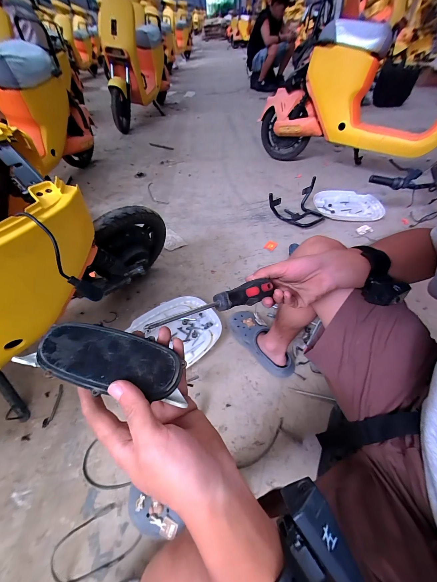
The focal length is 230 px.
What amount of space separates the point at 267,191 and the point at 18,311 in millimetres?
1456

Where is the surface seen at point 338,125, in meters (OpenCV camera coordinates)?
(0.761, -1.051, 1.463)

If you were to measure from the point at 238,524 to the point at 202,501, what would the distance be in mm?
34

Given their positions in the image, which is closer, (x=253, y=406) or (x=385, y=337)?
(x=385, y=337)

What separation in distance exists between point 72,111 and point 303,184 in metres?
1.583

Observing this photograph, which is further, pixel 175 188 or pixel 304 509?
pixel 175 188

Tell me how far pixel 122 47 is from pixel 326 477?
290.3 centimetres

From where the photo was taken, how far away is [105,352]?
20.7 centimetres

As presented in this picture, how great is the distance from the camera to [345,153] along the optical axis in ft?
6.389

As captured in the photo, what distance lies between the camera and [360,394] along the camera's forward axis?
1.280ft

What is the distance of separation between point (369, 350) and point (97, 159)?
2304mm

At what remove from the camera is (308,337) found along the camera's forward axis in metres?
0.792

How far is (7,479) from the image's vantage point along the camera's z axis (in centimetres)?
58.3

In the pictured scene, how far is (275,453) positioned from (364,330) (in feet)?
1.406

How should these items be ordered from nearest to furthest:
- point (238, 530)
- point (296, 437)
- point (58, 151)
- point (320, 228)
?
point (238, 530), point (296, 437), point (320, 228), point (58, 151)

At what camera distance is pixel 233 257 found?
1.094m

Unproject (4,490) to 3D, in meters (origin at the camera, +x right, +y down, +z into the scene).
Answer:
(-0.527, 0.493, 0.568)

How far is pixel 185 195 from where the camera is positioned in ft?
5.031

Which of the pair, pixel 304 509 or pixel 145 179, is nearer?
pixel 304 509

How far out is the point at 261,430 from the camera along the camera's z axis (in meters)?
0.633

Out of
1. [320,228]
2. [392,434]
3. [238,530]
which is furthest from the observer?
[320,228]

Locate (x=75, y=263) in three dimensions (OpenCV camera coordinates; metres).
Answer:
(-0.345, -0.065, 0.555)

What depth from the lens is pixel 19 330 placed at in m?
0.577
